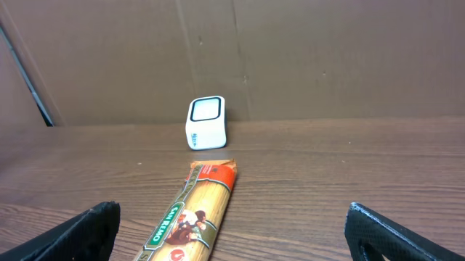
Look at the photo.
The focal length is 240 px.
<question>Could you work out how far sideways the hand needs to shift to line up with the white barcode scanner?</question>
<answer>Roughly 5.8 cm left.</answer>
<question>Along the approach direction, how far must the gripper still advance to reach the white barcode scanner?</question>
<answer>About 41.7 cm along the axis.</answer>
